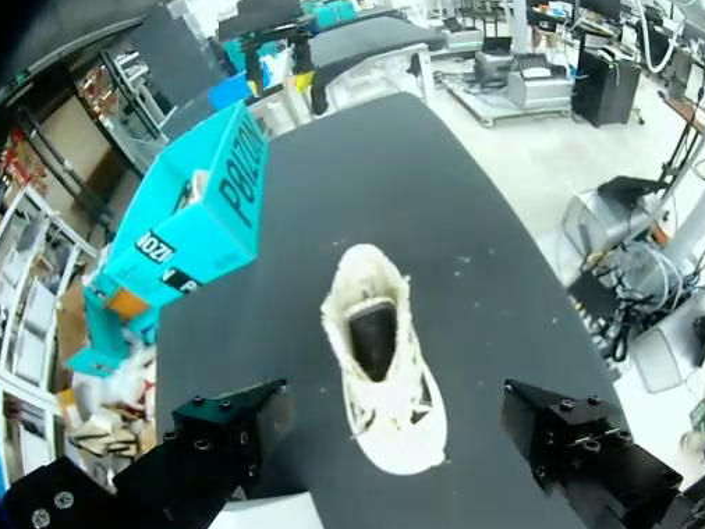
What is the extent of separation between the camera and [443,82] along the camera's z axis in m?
2.009

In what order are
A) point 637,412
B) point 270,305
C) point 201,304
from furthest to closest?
1. point 637,412
2. point 201,304
3. point 270,305

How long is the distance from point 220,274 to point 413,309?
34.9cm

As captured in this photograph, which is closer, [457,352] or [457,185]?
[457,352]

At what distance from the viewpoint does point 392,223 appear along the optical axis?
438 millimetres

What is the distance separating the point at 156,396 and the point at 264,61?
1.532 metres

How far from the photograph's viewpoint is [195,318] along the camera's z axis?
18.73 inches

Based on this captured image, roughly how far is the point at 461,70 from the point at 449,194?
259.4cm

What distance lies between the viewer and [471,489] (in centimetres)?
21.9

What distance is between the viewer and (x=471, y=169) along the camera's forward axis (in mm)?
454

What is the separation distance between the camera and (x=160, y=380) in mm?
433

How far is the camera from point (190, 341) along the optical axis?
17.81 inches

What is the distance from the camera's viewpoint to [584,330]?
26.1 centimetres

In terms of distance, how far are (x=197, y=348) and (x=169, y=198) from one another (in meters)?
0.431

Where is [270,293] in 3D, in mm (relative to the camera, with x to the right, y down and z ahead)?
(-127, 42, 443)

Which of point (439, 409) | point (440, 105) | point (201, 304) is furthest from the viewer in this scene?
point (440, 105)

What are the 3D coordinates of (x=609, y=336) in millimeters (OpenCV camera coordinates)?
(880, 238, 708)

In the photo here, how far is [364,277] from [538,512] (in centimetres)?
35.1

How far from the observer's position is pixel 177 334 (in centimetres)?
47.2

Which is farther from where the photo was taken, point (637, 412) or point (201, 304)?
point (637, 412)

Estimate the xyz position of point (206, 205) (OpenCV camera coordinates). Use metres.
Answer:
(-0.211, -0.086, 0.381)

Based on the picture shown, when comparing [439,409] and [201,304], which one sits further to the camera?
[201,304]

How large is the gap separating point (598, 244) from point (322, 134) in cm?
97.6
